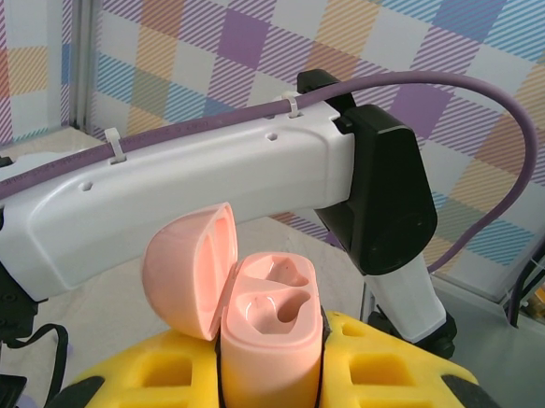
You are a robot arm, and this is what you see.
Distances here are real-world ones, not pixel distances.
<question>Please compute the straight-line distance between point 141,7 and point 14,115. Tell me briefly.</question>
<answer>Straight-line distance, point 141,7 to point 14,115: 32.9 cm.</answer>
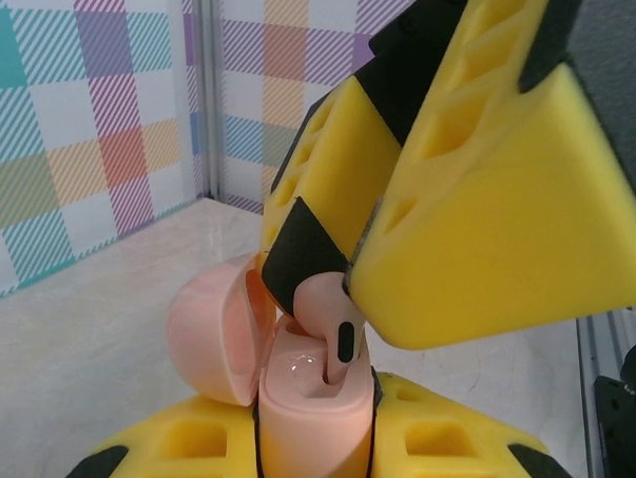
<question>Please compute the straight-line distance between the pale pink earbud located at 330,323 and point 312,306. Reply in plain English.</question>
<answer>Straight-line distance, the pale pink earbud located at 330,323 to point 312,306: 0.5 cm.</answer>
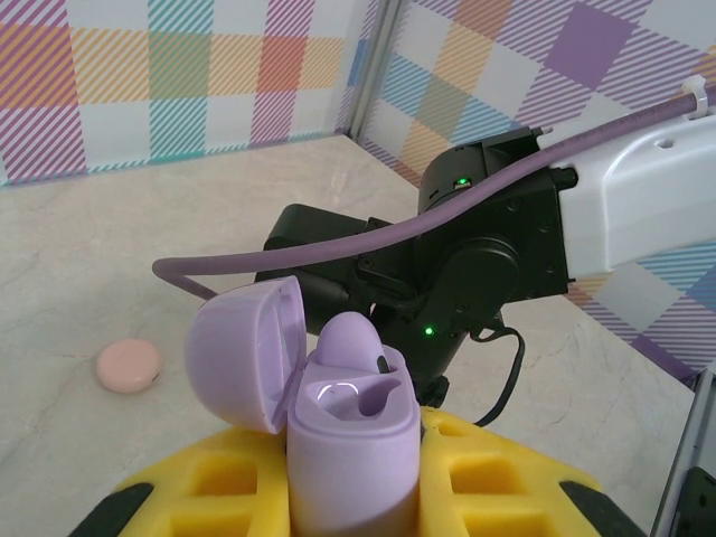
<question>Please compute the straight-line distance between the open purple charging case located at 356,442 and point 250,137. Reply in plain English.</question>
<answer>Straight-line distance, the open purple charging case located at 356,442 to point 250,137: 75.9 cm.</answer>
